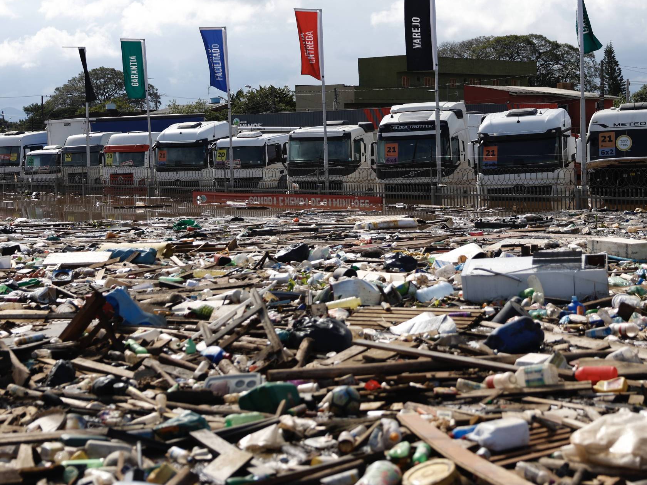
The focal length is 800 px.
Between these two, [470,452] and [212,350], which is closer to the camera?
[470,452]

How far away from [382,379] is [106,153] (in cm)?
3707

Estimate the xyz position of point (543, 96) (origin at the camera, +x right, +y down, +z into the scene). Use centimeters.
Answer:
(1477, -980, 5288)

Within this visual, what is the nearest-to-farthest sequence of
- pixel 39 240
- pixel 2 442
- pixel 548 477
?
pixel 548 477
pixel 2 442
pixel 39 240

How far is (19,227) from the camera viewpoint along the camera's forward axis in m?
20.5

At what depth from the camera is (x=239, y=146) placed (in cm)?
3359

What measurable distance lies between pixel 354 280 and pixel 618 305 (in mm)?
2569

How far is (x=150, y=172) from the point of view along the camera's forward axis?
3606 centimetres

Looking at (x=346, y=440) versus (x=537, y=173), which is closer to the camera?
(x=346, y=440)

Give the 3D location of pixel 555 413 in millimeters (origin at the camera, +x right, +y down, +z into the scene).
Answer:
(1298, 958, 4426)

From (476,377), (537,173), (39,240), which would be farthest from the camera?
(537,173)

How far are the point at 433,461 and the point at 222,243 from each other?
1080cm

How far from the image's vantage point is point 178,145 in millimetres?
34803

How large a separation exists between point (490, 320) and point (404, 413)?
2.88 meters

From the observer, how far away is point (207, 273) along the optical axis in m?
10.4

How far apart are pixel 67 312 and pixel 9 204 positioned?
91.2 feet

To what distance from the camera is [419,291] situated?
8.23 m

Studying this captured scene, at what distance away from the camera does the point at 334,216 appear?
845 inches

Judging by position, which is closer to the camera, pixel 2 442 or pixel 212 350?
pixel 2 442

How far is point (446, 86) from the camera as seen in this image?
70.3 metres

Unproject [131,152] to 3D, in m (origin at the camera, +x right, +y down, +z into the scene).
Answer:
(-9.24, -4.34, 39.29)

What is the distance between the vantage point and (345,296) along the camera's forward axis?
8.12 metres

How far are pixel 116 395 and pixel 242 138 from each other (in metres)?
29.3
